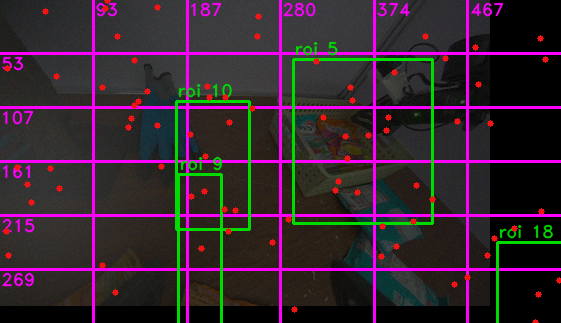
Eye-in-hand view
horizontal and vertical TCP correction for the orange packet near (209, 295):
Left 2 inches / down 6 inches
